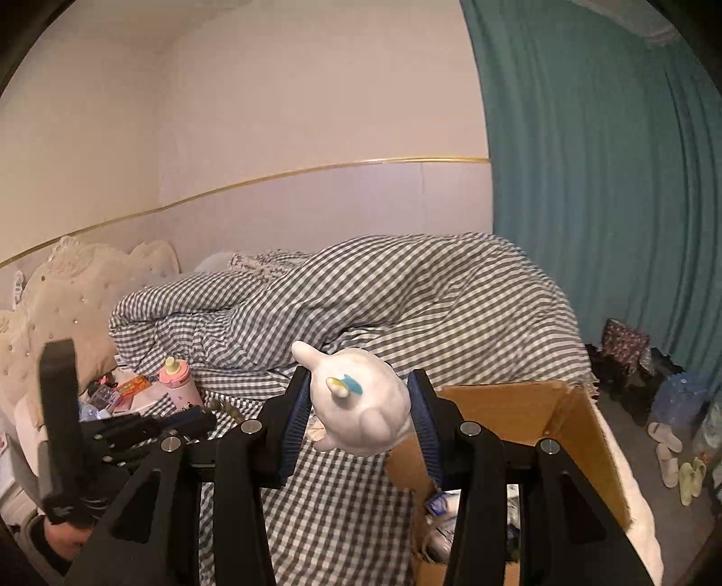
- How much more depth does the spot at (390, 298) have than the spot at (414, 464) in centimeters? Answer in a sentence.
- Behind the spot at (414, 464), at a greater camera distance, sits the spot at (390, 298), by 24.5 cm.
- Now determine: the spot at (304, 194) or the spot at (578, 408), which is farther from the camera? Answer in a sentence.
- Out of the spot at (304, 194) and the spot at (578, 408), the one further from the camera is the spot at (304, 194).
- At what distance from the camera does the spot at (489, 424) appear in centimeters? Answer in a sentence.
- Relative to the camera, the spot at (489, 424) sits at a depth of 41.2 cm.
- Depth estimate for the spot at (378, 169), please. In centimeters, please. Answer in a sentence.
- The camera's distance to the spot at (378, 169) comes out to 121.2 cm.
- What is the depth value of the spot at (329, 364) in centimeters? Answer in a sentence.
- From where the picture was taken, the spot at (329, 364) is about 10.7 cm away.
